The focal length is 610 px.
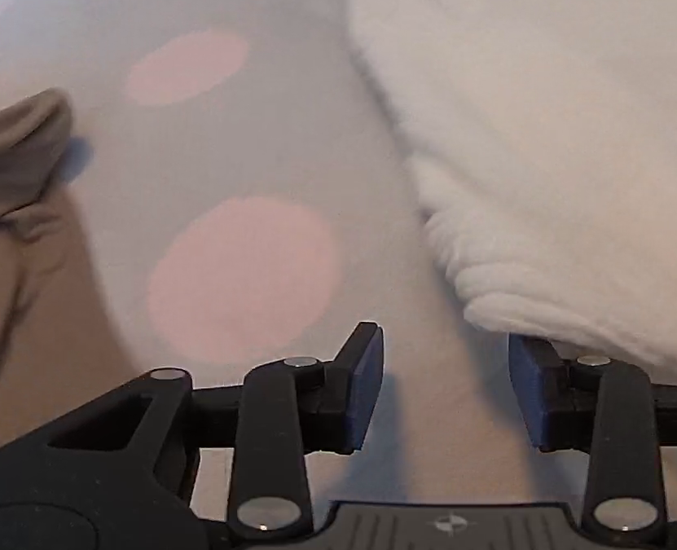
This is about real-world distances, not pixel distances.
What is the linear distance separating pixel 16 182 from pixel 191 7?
0.188 meters

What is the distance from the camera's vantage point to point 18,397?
182 mm

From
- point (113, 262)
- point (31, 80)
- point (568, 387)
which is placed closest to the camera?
point (568, 387)

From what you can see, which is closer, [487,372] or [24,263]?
[487,372]

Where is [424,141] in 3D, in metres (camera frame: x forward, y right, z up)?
(0.227, 0.033, 0.051)

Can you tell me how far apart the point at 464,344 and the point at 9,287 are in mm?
168

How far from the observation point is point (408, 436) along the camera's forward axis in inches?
6.89

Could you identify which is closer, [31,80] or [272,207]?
[272,207]

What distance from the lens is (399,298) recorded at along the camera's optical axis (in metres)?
0.205

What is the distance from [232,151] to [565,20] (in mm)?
195

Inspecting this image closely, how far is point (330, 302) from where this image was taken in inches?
8.17

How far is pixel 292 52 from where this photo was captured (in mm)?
310

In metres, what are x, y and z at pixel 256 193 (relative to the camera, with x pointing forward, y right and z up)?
(0.244, -0.034, 0.032)

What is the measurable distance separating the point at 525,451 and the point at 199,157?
18.2cm

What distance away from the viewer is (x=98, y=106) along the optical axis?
30.3cm

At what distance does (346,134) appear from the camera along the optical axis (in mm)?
261

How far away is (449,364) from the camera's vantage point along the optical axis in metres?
0.188

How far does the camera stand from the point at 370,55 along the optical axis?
10.86 inches

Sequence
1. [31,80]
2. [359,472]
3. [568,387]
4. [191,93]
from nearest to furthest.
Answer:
[568,387]
[359,472]
[191,93]
[31,80]

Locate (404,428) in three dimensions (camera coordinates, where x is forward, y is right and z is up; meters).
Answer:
(0.177, 0.018, -0.046)

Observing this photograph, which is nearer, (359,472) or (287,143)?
(359,472)

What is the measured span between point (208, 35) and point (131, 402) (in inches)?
11.50

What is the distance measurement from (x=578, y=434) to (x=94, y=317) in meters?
0.170
